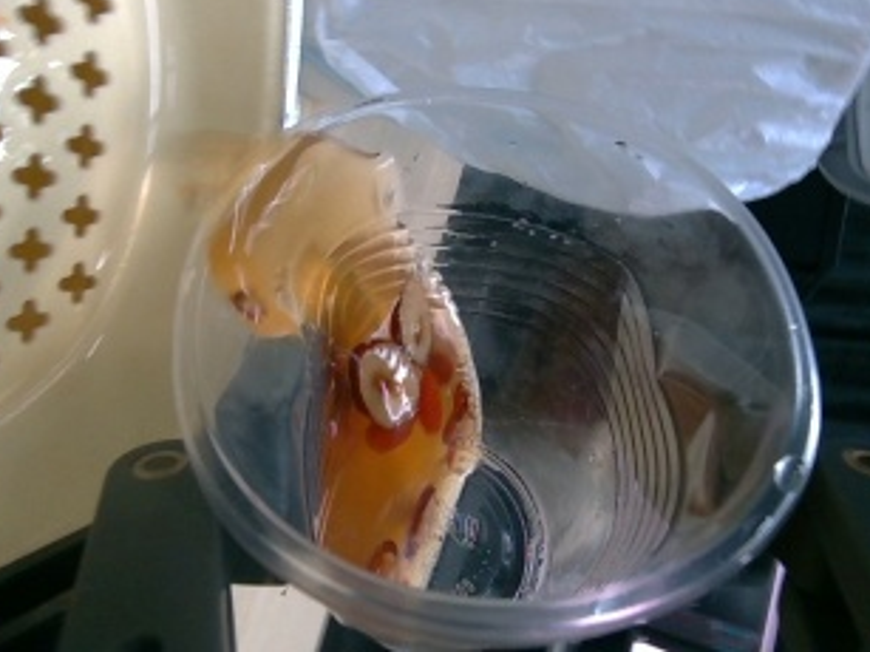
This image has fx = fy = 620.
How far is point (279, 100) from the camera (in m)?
0.117
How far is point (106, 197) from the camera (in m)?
0.116
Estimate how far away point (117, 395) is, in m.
0.109
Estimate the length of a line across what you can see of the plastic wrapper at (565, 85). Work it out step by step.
Physical size ≈ 16.5 cm
Endpoints: (355, 85), (857, 85)
Apparent size = 857 - 355 = 502 px
